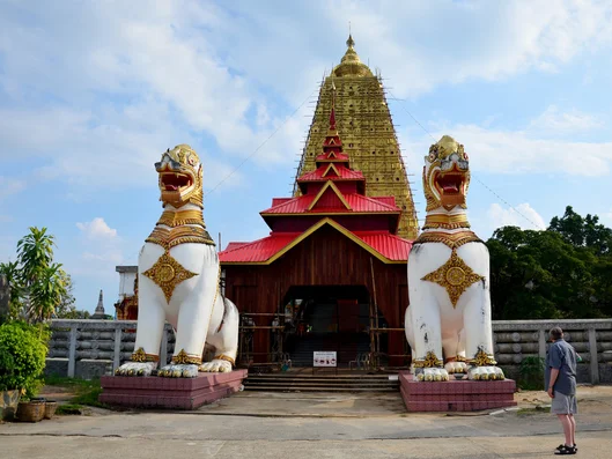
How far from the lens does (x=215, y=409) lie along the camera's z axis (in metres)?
8.84

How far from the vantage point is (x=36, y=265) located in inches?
378

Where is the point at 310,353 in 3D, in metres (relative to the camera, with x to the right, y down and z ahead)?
(0.14, 3.78, 17.05)

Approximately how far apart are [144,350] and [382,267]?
697cm

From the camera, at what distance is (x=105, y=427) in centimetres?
693

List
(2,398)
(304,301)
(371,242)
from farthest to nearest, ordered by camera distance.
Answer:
(304,301), (371,242), (2,398)

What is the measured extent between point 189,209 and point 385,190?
1687 centimetres

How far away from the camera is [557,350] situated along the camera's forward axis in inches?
208

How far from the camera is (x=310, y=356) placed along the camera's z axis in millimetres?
16718

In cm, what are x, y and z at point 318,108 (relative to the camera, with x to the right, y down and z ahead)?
(68, -649, 2978)

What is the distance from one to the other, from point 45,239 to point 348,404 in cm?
603

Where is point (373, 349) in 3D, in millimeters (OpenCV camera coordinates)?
(1519, 2724, 12617)

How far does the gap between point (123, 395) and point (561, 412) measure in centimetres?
650

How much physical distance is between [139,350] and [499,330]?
8.25 m

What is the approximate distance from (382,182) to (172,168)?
57.3 ft

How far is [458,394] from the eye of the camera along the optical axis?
27.6 feet

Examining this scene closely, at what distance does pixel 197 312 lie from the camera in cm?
928

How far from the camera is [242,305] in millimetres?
14525

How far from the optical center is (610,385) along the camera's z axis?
39.9 feet

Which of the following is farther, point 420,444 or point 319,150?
point 319,150

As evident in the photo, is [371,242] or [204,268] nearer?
[204,268]

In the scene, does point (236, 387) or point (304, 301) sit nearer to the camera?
point (236, 387)

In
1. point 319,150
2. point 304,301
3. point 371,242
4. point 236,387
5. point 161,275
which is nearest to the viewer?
point 161,275
